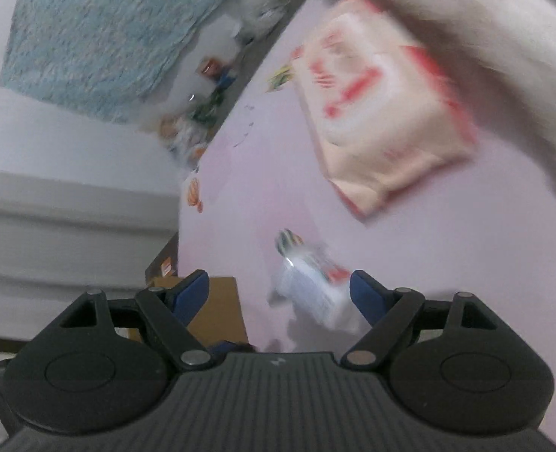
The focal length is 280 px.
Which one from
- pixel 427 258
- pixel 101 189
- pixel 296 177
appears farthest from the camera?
pixel 101 189

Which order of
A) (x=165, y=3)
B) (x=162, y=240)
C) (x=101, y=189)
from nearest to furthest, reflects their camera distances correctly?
1. (x=165, y=3)
2. (x=101, y=189)
3. (x=162, y=240)

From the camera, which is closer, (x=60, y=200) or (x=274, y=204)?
(x=274, y=204)

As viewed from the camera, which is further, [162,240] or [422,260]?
[162,240]

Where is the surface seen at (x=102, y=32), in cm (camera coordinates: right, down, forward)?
(-99.1, -106.9, 103.8)

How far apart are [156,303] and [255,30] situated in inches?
58.29

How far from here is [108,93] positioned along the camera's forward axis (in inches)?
54.84

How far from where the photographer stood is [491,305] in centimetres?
12.5

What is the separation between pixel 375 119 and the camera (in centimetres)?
14.6

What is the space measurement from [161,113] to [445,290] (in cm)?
191.1

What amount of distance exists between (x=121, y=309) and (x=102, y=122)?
204.1 cm

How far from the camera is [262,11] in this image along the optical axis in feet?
3.638

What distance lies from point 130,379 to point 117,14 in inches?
67.35

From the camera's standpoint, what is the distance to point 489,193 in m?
0.130

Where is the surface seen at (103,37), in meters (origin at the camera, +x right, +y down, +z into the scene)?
(-0.991, -1.050, 1.069)

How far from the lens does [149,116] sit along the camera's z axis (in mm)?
1639

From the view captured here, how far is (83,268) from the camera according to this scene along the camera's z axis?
133.0cm

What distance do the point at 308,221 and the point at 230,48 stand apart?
5.062 feet

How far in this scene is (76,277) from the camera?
127.3cm

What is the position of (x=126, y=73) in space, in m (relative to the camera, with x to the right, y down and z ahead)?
(-0.925, -0.913, 1.322)

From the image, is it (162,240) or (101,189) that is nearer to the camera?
(101,189)

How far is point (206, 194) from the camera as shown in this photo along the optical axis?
17.03 inches

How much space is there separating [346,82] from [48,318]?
66.74 inches
